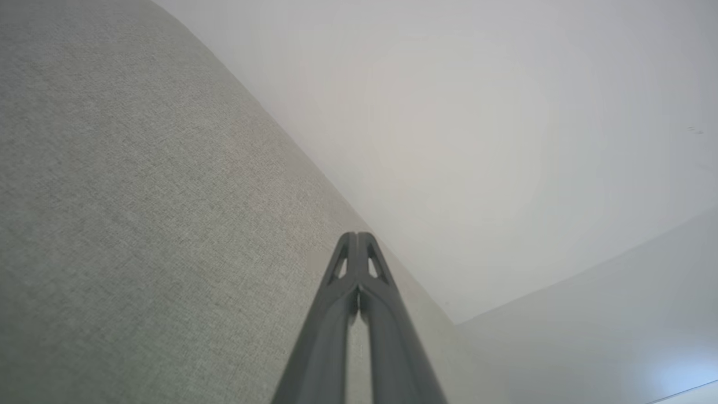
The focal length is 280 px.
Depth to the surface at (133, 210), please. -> Close to 17.6 cm.
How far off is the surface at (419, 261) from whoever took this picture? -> It's 77.3 cm away.
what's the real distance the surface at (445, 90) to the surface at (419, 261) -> Estimated: 44.7 cm.
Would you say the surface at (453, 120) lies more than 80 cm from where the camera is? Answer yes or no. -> no
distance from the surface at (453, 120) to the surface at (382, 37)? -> Somewhere around 20.7 cm.
